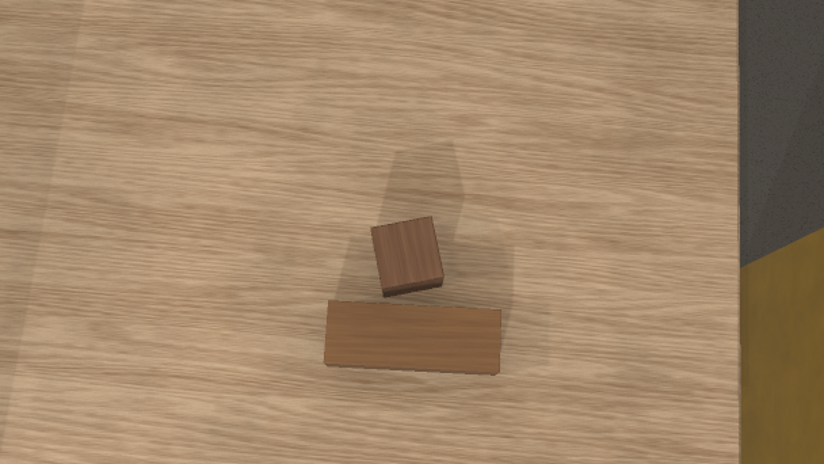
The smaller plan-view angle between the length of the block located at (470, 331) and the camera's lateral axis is 3 degrees.
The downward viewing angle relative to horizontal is 76 degrees.
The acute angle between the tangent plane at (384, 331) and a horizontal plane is 0 degrees.
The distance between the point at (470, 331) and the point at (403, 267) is 4.6 cm.
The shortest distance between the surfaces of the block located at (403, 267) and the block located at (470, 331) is 0.6 cm.
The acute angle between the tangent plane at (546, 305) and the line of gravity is 90 degrees.
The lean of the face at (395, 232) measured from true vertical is 90 degrees.
